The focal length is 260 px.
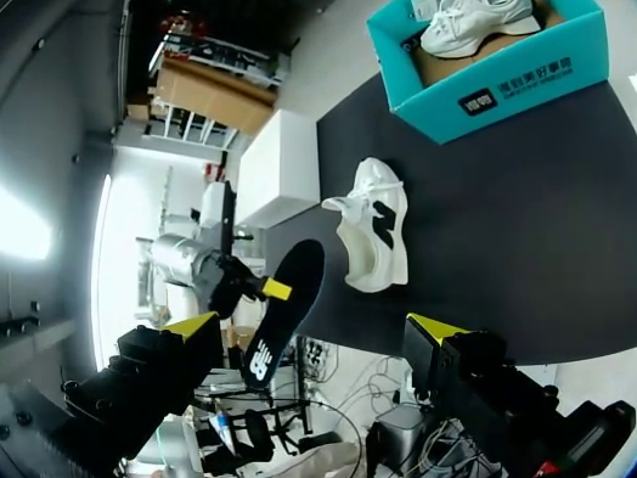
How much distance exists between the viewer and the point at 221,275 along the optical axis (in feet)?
1.364

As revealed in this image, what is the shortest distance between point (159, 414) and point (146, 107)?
5353mm

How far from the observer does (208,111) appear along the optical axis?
3235 mm

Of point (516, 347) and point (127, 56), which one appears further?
point (127, 56)

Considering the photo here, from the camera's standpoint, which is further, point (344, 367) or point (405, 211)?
point (344, 367)

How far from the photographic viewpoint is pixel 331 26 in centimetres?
220.4

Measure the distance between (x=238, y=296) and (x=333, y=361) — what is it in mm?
1578

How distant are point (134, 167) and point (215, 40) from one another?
297.9cm

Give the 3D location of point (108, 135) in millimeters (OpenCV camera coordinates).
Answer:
(-4246, -2034, 3594)

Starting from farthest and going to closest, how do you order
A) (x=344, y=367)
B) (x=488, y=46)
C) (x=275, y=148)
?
(x=344, y=367) > (x=275, y=148) > (x=488, y=46)

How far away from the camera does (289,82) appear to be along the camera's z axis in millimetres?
2892

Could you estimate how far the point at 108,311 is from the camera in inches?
132.89

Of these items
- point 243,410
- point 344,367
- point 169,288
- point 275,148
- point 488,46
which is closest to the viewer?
point 488,46

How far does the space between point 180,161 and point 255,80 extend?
2423 millimetres

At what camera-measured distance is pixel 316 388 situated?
6.136 ft

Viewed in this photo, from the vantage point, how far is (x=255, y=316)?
2.994 m

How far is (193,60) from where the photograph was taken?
2.505m

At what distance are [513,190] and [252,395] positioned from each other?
265.4 cm

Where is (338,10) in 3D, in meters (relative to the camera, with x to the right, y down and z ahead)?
(0.249, -2.649, 2.107)

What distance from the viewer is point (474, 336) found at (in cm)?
7.1

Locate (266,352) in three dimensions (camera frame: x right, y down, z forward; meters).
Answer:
(-0.076, 0.170, 0.354)

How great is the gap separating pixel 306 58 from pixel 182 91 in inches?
70.01

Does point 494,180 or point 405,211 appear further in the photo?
point 405,211
